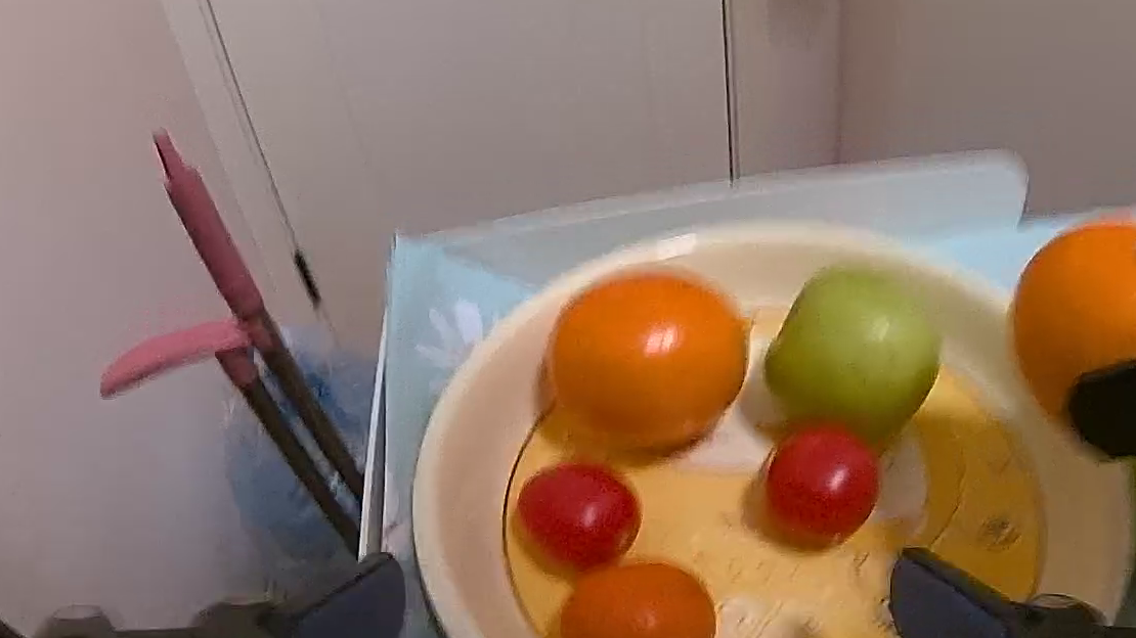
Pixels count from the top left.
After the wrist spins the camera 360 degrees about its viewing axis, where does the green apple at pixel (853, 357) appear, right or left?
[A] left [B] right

B

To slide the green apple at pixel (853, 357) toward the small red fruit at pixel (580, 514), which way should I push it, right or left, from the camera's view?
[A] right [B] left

B

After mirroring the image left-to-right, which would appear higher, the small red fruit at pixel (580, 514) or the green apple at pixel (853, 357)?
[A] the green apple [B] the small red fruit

A

